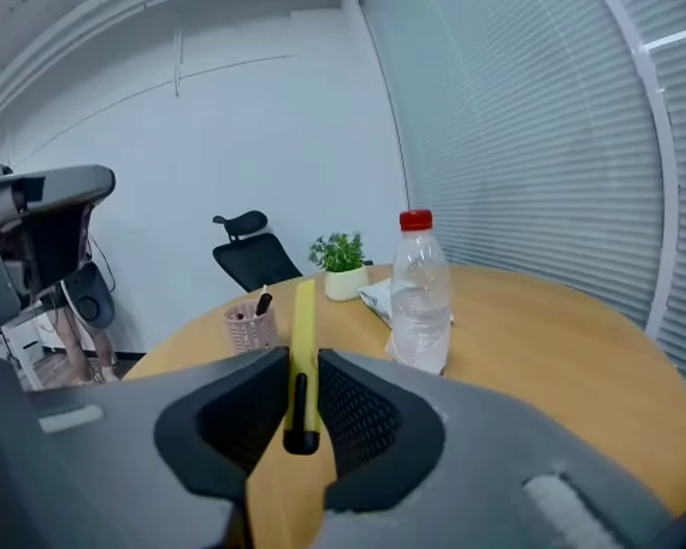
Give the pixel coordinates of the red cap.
415,220

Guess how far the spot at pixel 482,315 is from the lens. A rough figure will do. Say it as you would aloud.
forty centimetres

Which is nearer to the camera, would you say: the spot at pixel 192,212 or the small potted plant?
the small potted plant

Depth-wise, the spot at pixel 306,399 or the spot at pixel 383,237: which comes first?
the spot at pixel 306,399

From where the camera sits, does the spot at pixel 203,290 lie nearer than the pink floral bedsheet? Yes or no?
no pink floral bedsheet in this image

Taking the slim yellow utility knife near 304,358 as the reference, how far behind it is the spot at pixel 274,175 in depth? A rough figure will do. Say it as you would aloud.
one hundred six centimetres

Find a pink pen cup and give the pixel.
250,322

